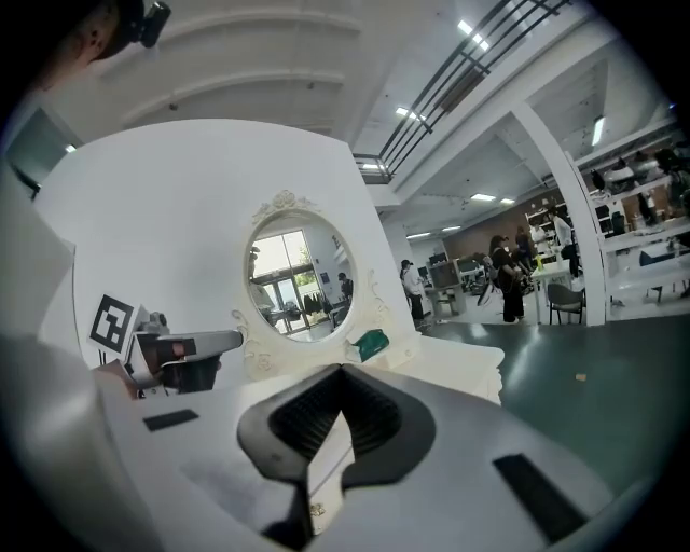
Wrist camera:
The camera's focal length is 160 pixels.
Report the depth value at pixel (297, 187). 0.662m
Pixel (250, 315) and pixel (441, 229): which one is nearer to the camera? pixel (250, 315)
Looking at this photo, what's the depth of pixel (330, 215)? 0.694m
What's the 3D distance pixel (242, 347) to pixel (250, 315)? 0.122m
